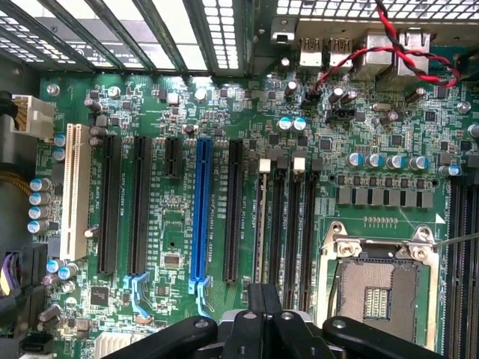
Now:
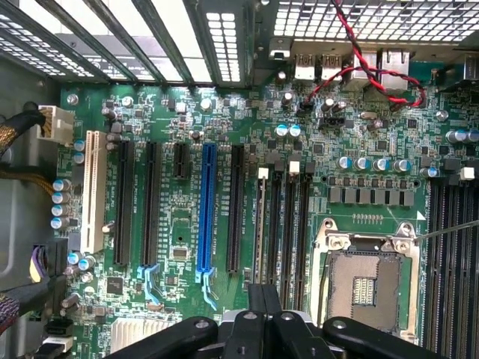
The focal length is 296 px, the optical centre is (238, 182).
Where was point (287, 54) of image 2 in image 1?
[291, 37]
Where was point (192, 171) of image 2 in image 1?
[186, 169]
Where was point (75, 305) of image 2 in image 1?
[56, 318]
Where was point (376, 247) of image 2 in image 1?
[391, 254]
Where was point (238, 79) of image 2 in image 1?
[236, 66]
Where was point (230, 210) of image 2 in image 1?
[228, 212]
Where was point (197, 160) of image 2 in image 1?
[191, 157]
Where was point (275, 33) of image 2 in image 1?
[278, 11]
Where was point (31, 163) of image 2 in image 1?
[5, 160]
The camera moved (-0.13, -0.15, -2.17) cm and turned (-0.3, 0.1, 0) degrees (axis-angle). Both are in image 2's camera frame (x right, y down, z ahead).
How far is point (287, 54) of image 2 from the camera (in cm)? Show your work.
Same point in image 1: (291, 37)
Lens distortion: small
Without the rotation = (291, 37) rotated by (0.3, -0.1, 0) degrees = (291, 35)
Shift in y = 35 - 54 = -19 px
Pixels from centre = 35 - 182 = -147 px
Depth = (focal length * move down - pixels from centre * move ahead) / shift = (296 * (-0.15) - (-147) * (-2.17)) / (-19) = (-44.4 - 318.99) / (-19) = -363.39 / (-19) = 19.1 cm
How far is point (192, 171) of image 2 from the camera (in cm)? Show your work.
Same point in image 1: (186, 169)
Lens distortion: small
Without the rotation = (186, 169) rotated by (0.3, -0.1, 0) degrees = (185, 167)
Shift in x = 185 - 192 = -7 px, too small to triangulate
Depth by eye ≈ 21.7 cm
